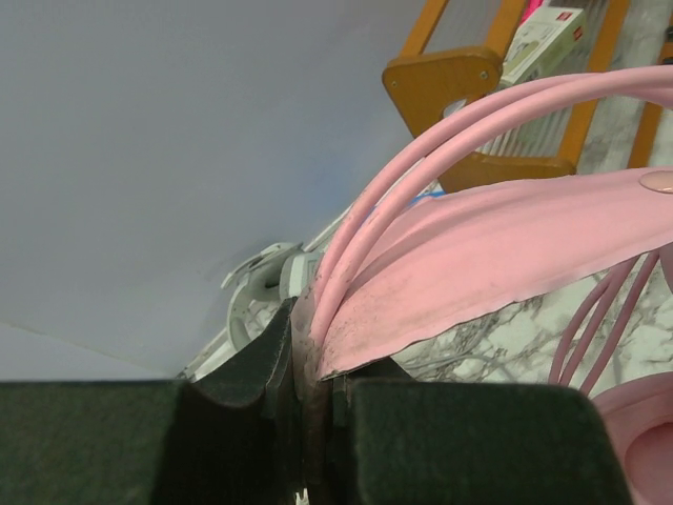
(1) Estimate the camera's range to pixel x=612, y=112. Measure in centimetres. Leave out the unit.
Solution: 57.8
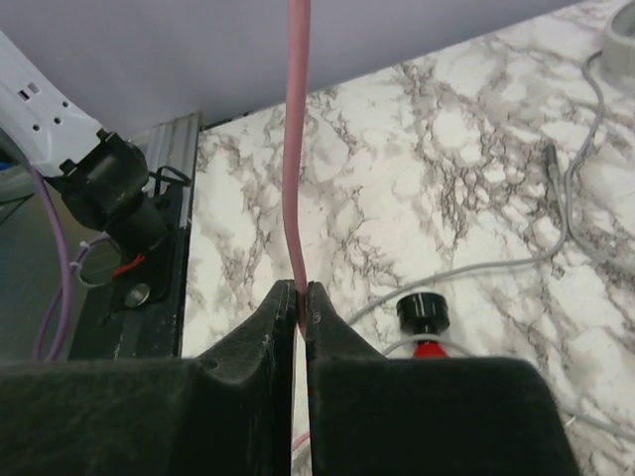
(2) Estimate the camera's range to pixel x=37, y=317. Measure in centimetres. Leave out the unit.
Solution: 46.3
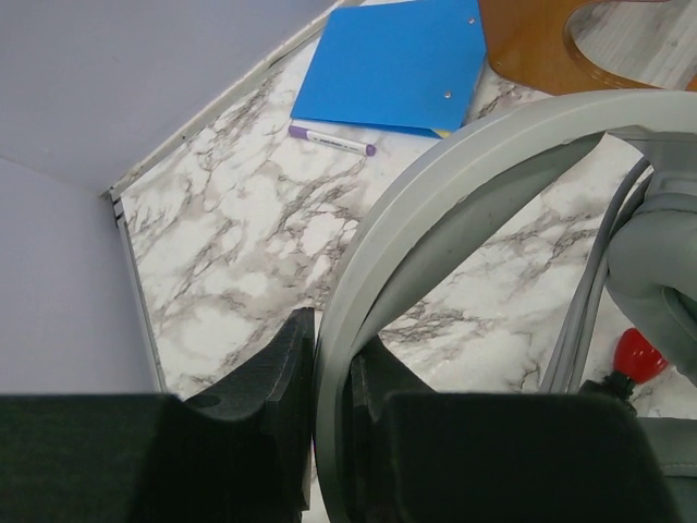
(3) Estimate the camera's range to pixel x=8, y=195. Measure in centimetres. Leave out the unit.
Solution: 54.4
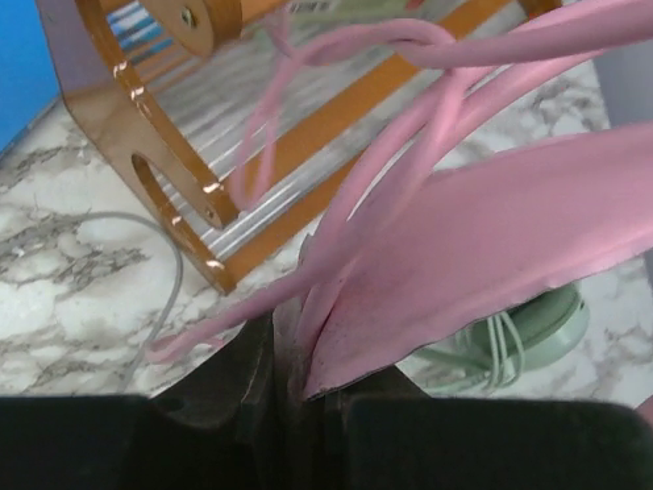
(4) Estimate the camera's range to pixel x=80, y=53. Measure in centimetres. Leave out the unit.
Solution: 26.0
